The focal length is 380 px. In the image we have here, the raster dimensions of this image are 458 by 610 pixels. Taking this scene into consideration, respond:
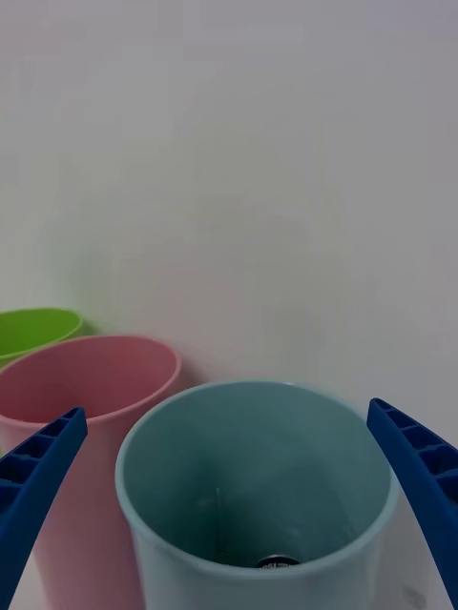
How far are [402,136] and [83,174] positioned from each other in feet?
1.095

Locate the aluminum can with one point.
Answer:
(279, 561)

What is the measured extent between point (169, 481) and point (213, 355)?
0.127m

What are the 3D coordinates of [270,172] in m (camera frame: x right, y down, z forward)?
(0.035, -0.103, 0.285)

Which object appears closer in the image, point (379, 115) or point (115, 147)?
point (379, 115)

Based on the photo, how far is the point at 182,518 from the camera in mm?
297

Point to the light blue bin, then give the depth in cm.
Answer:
(190,561), 16.0 cm

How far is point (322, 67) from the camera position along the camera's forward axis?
24.4cm

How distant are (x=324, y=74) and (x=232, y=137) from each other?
8.2cm

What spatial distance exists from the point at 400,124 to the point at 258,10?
0.439 ft

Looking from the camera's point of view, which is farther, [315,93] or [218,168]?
[218,168]

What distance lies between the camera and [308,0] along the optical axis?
24.1 cm

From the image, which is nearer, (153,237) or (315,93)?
(315,93)

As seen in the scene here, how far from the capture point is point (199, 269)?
35.2cm

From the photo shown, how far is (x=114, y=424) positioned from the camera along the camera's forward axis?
0.873 ft

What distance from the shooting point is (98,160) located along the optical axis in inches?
15.68

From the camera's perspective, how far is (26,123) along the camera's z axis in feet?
1.517

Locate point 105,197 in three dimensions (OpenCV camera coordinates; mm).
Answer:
(-130, -120, 408)

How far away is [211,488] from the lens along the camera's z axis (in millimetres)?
313
